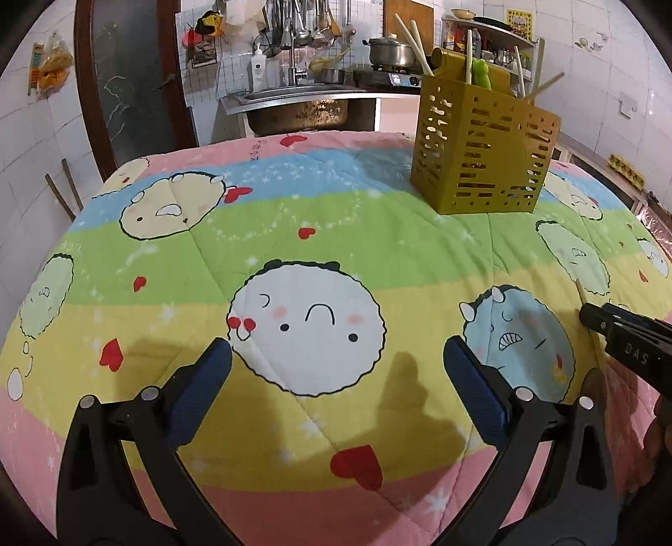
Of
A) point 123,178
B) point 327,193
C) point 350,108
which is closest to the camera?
point 327,193

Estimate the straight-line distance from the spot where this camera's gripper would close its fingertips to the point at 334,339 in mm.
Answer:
13

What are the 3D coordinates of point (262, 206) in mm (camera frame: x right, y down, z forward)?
(-69, -57, 232)

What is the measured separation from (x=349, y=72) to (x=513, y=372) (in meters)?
1.561

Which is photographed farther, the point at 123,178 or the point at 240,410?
the point at 123,178

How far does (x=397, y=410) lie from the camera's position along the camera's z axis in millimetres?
113

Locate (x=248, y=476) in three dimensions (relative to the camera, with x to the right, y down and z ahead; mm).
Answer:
(-40, 97, 86)

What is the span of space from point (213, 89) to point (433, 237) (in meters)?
1.437

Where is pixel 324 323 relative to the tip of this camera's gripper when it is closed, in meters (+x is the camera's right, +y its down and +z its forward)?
(-0.007, -0.002, 0.019)

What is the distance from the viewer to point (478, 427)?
6.8 centimetres

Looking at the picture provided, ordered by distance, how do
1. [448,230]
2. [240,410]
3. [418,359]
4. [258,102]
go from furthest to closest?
1. [258,102]
2. [448,230]
3. [418,359]
4. [240,410]

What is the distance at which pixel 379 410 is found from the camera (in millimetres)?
113

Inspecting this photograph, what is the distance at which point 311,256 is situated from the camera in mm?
188

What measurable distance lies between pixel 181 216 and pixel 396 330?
0.224 metres

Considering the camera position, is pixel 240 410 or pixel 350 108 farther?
pixel 350 108

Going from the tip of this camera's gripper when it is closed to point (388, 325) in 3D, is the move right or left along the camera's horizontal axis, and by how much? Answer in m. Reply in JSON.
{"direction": "right", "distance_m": 0.031}

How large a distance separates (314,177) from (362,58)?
4.874 feet

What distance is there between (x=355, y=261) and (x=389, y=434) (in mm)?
117

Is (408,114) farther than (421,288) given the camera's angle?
Yes

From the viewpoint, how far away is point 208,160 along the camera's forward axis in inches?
12.69

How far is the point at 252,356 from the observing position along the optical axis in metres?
0.132

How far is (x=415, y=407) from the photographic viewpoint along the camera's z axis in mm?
113

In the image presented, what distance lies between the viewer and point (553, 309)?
0.148 meters

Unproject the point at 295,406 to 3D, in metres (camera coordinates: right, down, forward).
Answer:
(-0.020, 0.069, 0.114)

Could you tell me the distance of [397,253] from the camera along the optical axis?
7.53 inches

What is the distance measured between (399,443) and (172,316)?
0.506 ft

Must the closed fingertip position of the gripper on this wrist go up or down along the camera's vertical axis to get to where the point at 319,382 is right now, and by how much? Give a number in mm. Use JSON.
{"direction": "down", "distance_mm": 24}
